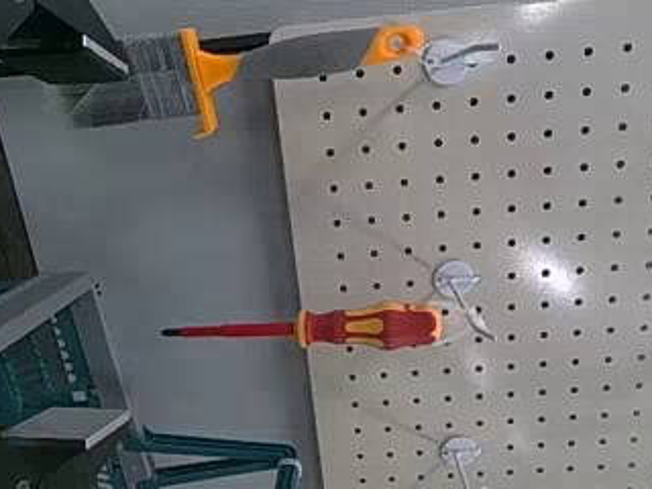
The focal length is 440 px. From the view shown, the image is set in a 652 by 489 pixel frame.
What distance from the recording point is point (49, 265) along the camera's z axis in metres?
0.438

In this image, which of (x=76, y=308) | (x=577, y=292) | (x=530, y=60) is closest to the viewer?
(x=76, y=308)

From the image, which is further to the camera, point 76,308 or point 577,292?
point 577,292

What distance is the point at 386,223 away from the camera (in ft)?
1.212

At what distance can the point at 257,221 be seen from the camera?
40.9 cm

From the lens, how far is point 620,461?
16.08 inches

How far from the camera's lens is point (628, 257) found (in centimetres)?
36.0

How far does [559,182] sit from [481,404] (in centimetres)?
21.2

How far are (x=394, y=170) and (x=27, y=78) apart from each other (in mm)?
328

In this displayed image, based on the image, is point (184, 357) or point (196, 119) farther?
point (184, 357)

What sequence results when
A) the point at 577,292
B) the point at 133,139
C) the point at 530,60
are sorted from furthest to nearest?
the point at 133,139 > the point at 577,292 > the point at 530,60

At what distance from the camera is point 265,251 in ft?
1.363

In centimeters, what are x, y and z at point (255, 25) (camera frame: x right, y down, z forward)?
(-5.7, -17.9, 36.3)

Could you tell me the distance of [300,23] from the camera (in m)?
0.360

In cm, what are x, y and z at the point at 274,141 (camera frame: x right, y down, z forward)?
(-4.5, -9.0, 39.0)

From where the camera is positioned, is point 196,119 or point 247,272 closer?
point 196,119

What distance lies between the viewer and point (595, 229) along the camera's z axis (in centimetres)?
35.6

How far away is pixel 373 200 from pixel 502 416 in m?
0.238

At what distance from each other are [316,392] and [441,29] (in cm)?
32.7

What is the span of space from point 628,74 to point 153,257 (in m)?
0.430

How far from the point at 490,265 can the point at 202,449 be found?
266 mm

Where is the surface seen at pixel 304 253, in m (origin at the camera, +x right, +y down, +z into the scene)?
(-0.018, 0.008, 0.382)

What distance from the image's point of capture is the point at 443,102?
343mm
